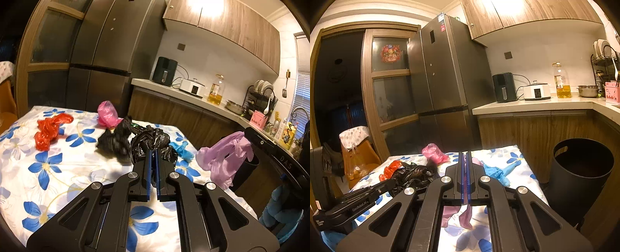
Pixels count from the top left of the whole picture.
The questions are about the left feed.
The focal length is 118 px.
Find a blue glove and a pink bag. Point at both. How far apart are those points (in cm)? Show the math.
Blue glove: pixel (182, 150), depth ≈ 38.4 cm
Pink bag: pixel (107, 114), depth ≈ 36.2 cm
Offset in the image plane ≈ 27.6 cm
Depth offset = 38.4 - 36.2 = 2.2 cm
Total distance = √(offset in the image plane² + depth offset²) = √(27.6² + 2.2²) = 27.7 cm
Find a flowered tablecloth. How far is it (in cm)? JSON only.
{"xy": [58, 174], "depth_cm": 16.2}
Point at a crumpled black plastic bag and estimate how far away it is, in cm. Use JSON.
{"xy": [151, 141], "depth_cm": 13.6}
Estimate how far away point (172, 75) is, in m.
1.180
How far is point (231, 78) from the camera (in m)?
1.212
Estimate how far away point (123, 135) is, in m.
0.275
